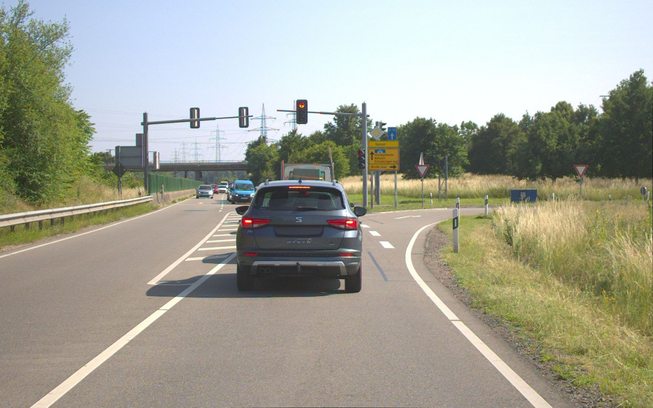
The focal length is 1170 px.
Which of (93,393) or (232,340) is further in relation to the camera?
(232,340)

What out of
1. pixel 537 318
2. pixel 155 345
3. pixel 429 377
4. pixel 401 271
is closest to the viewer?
pixel 429 377

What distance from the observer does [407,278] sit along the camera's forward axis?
19.5 metres

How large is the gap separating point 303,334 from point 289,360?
1.94 metres

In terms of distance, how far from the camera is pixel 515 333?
12.5 metres

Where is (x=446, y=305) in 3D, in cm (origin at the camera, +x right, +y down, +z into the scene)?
(158, 135, 1501)

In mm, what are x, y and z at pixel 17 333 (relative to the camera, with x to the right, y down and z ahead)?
(-3106, 1347, 11795)

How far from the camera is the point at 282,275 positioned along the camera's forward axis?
643 inches

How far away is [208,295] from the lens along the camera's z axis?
16.0 m

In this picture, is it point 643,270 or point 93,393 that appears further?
point 643,270

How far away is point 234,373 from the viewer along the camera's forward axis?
30.7 ft

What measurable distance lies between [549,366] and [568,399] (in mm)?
1732

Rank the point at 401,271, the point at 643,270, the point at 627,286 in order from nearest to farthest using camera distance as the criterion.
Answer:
the point at 643,270 < the point at 627,286 < the point at 401,271

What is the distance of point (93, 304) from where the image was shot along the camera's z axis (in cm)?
1471

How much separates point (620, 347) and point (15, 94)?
3727 centimetres

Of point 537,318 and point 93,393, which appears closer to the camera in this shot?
point 93,393

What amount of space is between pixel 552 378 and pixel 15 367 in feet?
14.5

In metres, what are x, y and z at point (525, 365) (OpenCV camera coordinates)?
(1.73, 1.42, 10.03)

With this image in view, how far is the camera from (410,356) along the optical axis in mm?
10447

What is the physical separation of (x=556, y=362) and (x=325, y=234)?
6120 mm

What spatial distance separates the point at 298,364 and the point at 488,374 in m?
1.60

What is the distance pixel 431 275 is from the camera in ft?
66.4

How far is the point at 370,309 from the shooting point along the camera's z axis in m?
14.5
